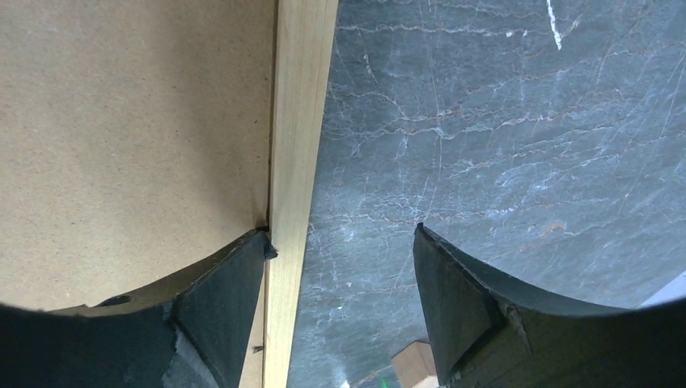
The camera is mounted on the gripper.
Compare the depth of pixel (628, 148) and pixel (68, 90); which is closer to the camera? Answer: pixel (68, 90)
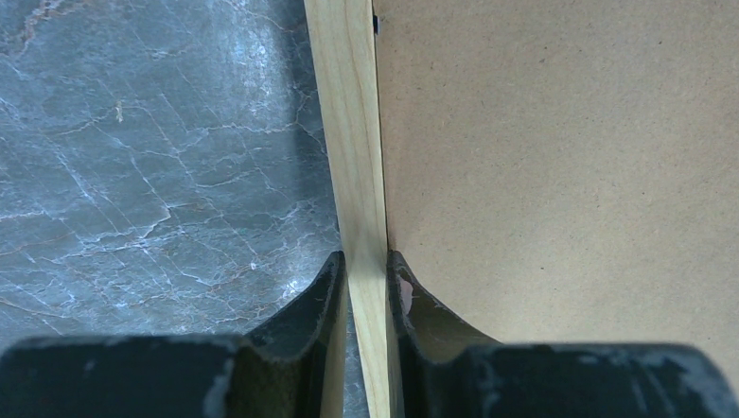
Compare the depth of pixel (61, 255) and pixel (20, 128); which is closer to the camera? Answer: pixel (20, 128)
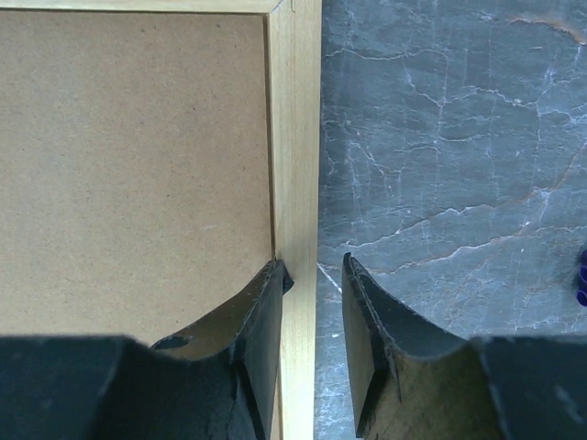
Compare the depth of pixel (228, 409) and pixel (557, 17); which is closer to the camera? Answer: pixel (228, 409)
